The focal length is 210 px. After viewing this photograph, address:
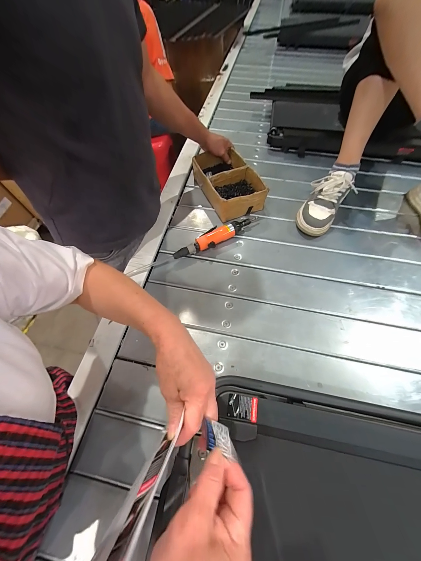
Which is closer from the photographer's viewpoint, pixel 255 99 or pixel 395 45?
pixel 395 45

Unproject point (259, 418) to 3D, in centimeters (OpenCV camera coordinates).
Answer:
(8.2, 23.3, 34.6)

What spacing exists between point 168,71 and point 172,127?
719 millimetres

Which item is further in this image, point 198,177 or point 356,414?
point 198,177

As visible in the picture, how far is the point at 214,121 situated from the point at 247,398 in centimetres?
116.5

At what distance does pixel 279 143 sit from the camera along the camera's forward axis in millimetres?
859

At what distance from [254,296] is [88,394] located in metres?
0.429

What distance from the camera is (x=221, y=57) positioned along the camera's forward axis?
4.165 feet

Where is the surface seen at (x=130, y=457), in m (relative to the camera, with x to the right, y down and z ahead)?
(-0.145, 0.324, 0.376)

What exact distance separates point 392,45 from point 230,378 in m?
0.755

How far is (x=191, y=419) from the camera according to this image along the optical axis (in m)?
0.213

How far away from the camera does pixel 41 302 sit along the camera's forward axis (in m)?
0.238

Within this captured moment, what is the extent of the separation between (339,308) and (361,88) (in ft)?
1.859

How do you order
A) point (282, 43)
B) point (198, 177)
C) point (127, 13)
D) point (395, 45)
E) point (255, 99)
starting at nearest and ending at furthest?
1. point (127, 13)
2. point (395, 45)
3. point (198, 177)
4. point (255, 99)
5. point (282, 43)

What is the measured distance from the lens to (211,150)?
72.9 centimetres

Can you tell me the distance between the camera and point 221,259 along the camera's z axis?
0.596 meters

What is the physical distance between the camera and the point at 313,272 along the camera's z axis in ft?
1.872

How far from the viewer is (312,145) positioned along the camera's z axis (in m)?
0.846

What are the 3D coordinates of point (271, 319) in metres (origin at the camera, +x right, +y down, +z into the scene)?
(0.149, 0.095, 0.506)

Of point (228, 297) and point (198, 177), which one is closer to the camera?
point (228, 297)

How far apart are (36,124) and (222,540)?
0.536 metres

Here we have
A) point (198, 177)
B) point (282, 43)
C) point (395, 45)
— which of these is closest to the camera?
point (395, 45)

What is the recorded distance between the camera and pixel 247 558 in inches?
6.53
